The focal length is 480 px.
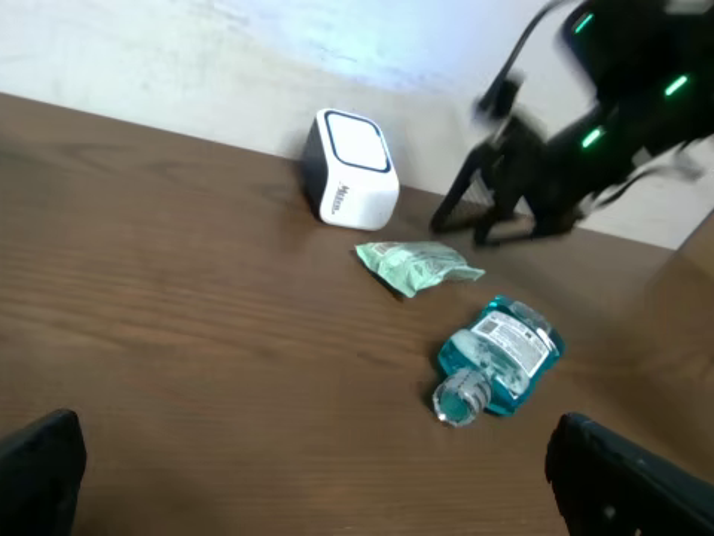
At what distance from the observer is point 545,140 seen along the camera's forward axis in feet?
1.29

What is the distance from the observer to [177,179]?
46.0 cm

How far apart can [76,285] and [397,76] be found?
44.0 cm

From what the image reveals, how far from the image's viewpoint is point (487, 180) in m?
0.39

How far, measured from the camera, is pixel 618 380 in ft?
1.65

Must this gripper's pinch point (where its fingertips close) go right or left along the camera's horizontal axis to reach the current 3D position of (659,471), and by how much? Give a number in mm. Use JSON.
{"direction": "right", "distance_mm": 53}

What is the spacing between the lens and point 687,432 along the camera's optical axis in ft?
1.57

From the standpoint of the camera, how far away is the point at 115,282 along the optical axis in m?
0.32

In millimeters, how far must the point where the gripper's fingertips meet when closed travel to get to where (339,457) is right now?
212

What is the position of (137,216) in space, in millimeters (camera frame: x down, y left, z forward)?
(-43, 184, 389)

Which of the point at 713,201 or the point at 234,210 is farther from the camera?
the point at 713,201

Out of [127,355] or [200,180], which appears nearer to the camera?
[127,355]

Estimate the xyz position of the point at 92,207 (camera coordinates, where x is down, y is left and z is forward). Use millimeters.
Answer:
(-49, 215, 373)

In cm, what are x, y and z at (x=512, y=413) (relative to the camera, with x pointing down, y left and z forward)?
(10.7, -11.3, 36.7)

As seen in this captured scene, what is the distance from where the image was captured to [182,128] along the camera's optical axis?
0.54 metres

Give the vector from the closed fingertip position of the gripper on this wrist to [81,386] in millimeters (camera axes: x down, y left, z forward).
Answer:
(31, 142, 157)

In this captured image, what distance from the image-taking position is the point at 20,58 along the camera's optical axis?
0.45 m

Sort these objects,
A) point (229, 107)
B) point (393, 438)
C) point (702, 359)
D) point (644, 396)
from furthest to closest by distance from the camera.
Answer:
point (702, 359) → point (229, 107) → point (644, 396) → point (393, 438)

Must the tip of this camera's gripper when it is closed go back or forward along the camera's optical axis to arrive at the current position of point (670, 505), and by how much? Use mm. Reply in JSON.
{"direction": "back", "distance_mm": 27}

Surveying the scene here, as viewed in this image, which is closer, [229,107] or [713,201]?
[229,107]

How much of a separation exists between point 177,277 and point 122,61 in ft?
0.91

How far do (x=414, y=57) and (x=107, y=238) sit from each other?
41.1 cm

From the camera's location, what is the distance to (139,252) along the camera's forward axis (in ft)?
1.17

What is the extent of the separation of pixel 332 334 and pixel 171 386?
0.14m

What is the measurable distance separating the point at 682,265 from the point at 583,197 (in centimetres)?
66.0

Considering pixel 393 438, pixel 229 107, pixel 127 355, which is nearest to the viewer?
pixel 127 355

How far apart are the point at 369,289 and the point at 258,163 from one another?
0.22 meters
